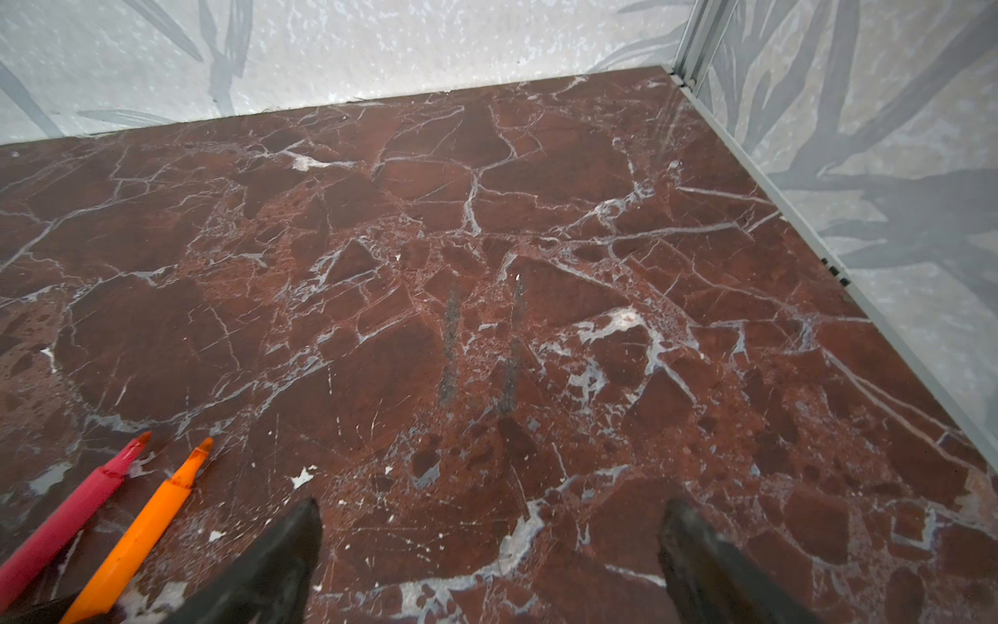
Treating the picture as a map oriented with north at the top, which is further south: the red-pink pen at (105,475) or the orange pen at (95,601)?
the orange pen
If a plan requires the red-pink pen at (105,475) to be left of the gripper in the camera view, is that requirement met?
yes
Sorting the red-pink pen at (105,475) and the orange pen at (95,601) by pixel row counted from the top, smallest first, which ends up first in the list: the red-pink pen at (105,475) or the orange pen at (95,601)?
the red-pink pen
